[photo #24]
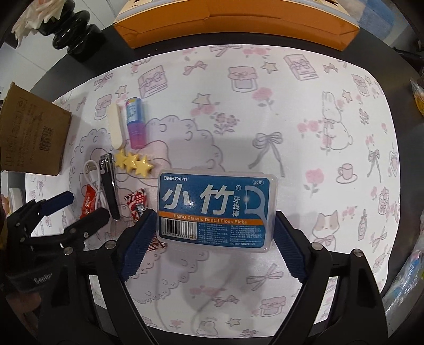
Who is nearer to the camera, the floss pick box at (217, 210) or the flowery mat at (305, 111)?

The floss pick box

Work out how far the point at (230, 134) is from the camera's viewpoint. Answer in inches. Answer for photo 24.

6.1 in

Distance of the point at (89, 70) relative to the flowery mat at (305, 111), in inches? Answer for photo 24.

13.7 in

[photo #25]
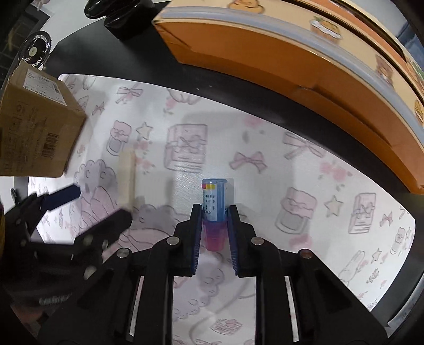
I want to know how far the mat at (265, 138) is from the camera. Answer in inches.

5.0 in

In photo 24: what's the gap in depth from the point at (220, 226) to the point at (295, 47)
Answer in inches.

2.2 in

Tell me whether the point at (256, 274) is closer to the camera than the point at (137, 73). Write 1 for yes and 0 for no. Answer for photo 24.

1

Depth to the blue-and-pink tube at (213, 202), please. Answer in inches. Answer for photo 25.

4.4 in

